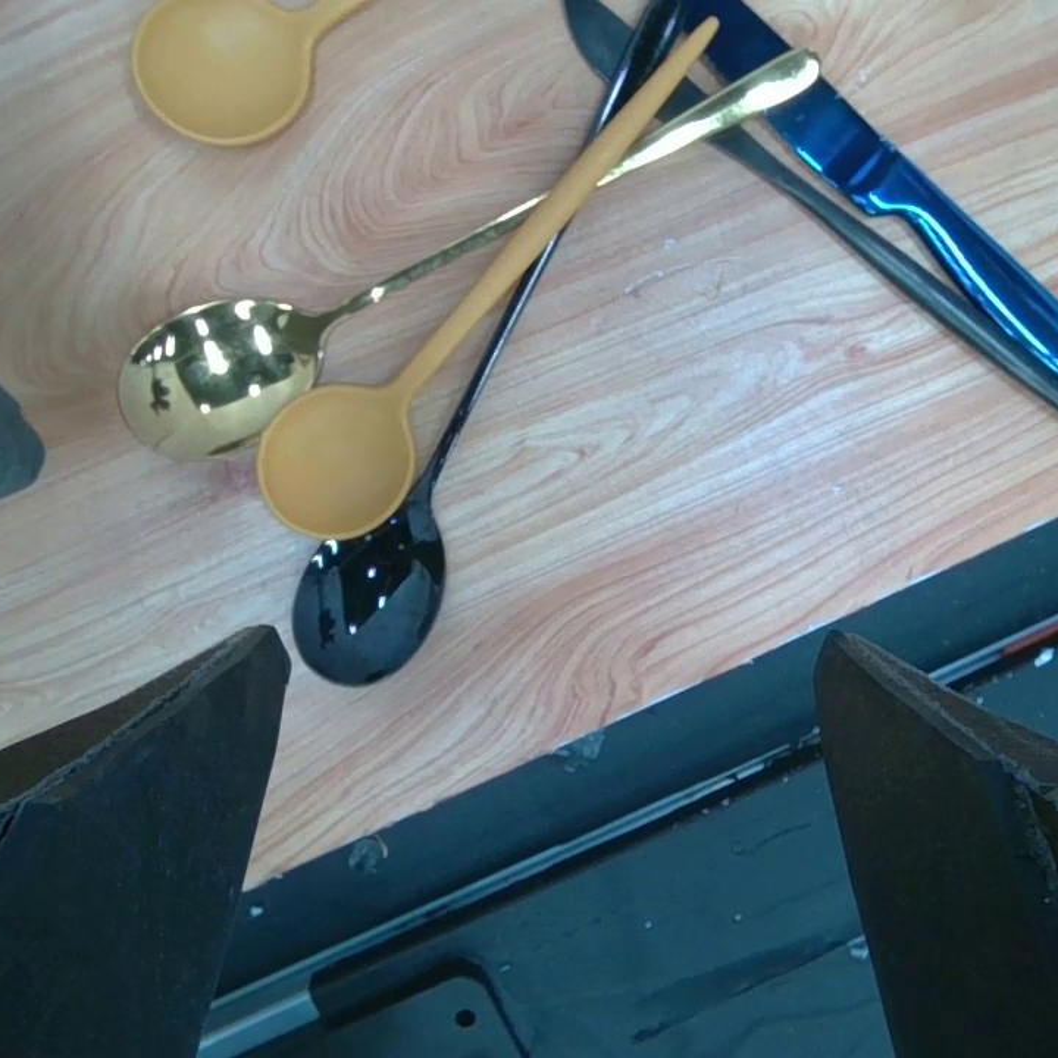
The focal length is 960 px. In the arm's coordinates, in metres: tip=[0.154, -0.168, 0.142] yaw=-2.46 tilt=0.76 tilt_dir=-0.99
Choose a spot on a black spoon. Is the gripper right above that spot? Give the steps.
Black spoon: at (368, 600)
Where the gripper would land: (511, 547)
Error right in the picture ≈ -0.039 m
Error up in the picture ≈ -0.011 m
Picture right, in the arm's axes = (cos(yaw), sin(yaw)) = (cos(-2.46), sin(-2.46)) = (-0.777, -0.630)
Picture up, in the arm's axes = (-sin(yaw), cos(yaw)) = (0.630, -0.777)
Move = error right × picture right + error up × picture up = -0.039 × (-0.777, -0.630) + (-0.011) × (0.630, -0.777) = (0.023, 0.033) m
Goal = tip + move = (0.154, -0.168) + (0.023, 0.033) = (0.177, -0.135) m
Length of the move = √(0.023² + 0.033²) = 0.040 m
Lined up (within 0.02 m)? 0.040 ≥ 0.02, so no
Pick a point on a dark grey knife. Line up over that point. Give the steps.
Dark grey knife: at (897, 269)
Where the gripper would land: (511, 547)
Error right in the picture ≈ 0.112 m
Error up in the picture ≈ 0.082 m
Picture right, in the arm's axes = (cos(yaw), sin(yaw)) = (cos(-2.46), sin(-2.46)) = (-0.777, -0.630)
Picture up, in the arm's axes = (-sin(yaw), cos(yaw)) = (0.630, -0.777)
Move = error right × picture right + error up × picture up = 0.112 × (-0.777, -0.630) + 0.082 × (0.630, -0.777) = (-0.035, -0.134) m
Goal = tip + move = (0.154, -0.168) + (-0.035, -0.134) = (0.119, -0.302) m
Length of the move = √((-0.035)² + (-0.134)²) = 0.138 m
Lined up before the move (within 0.02 m)? 0.138 ≥ 0.02, so no
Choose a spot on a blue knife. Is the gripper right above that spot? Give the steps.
Blue knife: at (817, 122)
Where the gripper would land: (511, 547)
Error right in the picture ≈ 0.087 m
Error up in the picture ≈ 0.123 m
Picture right, in the arm's axes = (cos(yaw), sin(yaw)) = (cos(-2.46), sin(-2.46)) = (-0.777, -0.630)
Picture up, in the arm's axes = (-sin(yaw), cos(yaw)) = (0.630, -0.777)
Move = error right × picture right + error up × picture up = 0.087 × (-0.777, -0.630) + 0.123 × (0.630, -0.777) = (0.010, -0.150) m
Goal = tip + move = (0.154, -0.168) + (0.010, -0.150) = (0.164, -0.318) m
Length of the move = √(0.010² + (-0.150)²) = 0.150 m
Lined up (within 0.02 m)? 0.150 ≥ 0.02, so no
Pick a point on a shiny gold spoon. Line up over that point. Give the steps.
Shiny gold spoon: at (224, 365)
Where the gripper would land: (511, 547)
Error right in the picture ≈ -0.074 m
Error up in the picture ≈ 0.051 m
Picture right, in the arm's axes = (cos(yaw), sin(yaw)) = (cos(-2.46), sin(-2.46)) = (-0.777, -0.630)
Picture up, in the arm's axes = (-sin(yaw), cos(yaw)) = (0.630, -0.777)
Move = error right × picture right + error up × picture up = -0.074 × (-0.777, -0.630) + 0.051 × (0.630, -0.777) = (0.090, 0.007) m
Goal = tip + move = (0.154, -0.168) + (0.090, 0.007) = (0.244, -0.161) m
Length of the move = √(0.090² + 0.007²) = 0.090 m
Lined up before the move (within 0.02 m)? 0.090 ≥ 0.02, so no
